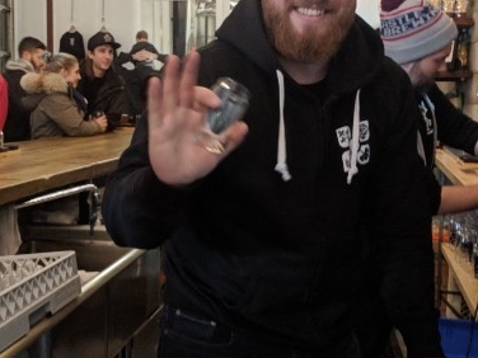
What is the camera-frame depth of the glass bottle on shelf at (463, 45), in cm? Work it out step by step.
Opposite edges: (463, 27), (460, 69)
Physical size across the line of sight ≈ 25.7 cm
Size in the image = √((463 − 460)² + (69 − 27)²) = 42 px
Focal length ≈ 730 px
Distance = focal length × physical size ÷ size in the image = 730 × 25.7 ÷ 42 = 446.7 cm
